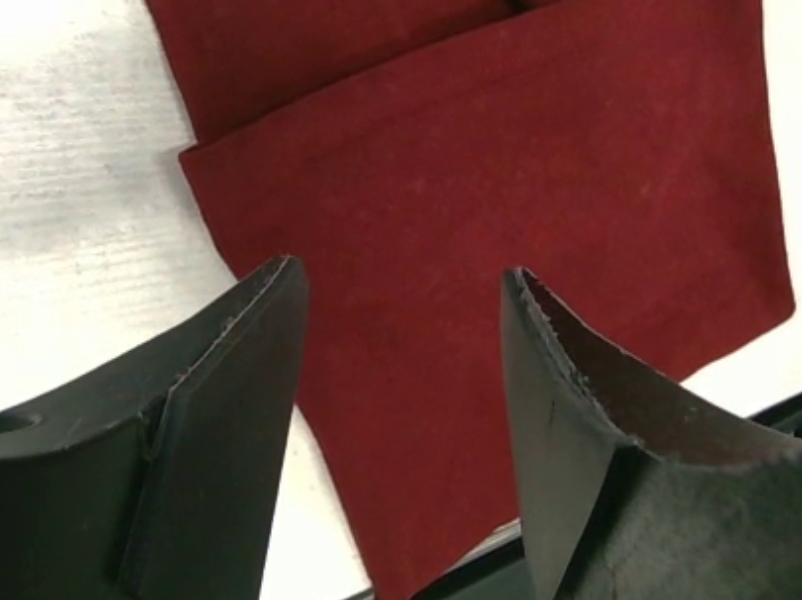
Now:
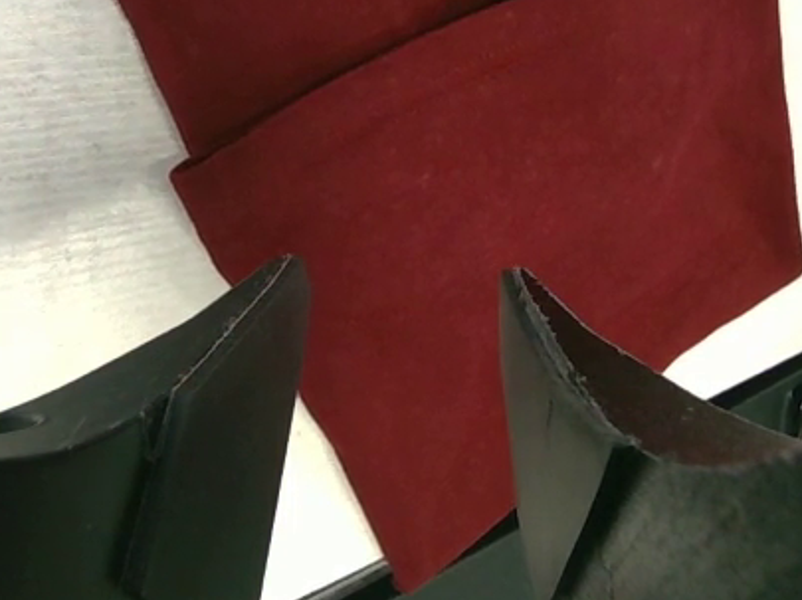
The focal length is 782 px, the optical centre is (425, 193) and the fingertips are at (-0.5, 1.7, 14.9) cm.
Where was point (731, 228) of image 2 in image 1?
[719, 264]
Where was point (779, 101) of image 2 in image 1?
[765, 142]
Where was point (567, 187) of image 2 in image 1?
[556, 204]
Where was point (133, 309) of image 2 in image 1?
[138, 322]
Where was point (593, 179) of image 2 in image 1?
[581, 199]
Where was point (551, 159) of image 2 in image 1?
[541, 175]
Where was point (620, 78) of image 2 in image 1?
[609, 102]
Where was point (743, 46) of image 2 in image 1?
[729, 84]
